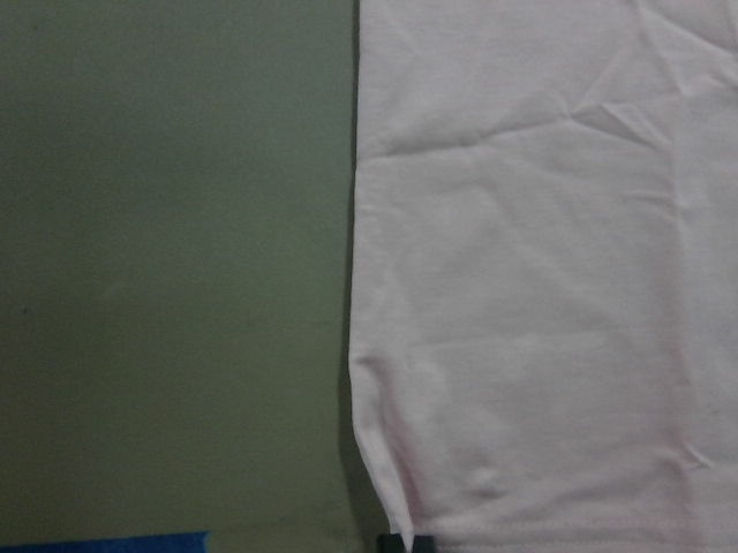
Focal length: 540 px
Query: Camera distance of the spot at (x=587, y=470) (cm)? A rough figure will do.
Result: Depth: 16cm.
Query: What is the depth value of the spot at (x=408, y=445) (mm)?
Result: Its depth is about 161mm.
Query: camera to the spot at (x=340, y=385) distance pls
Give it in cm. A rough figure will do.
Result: Around 16cm.
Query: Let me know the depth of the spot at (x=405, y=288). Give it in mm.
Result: Maybe 166mm.
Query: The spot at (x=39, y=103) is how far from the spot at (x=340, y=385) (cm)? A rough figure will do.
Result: Roughly 13cm in a straight line.
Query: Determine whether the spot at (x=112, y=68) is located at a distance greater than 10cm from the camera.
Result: Yes
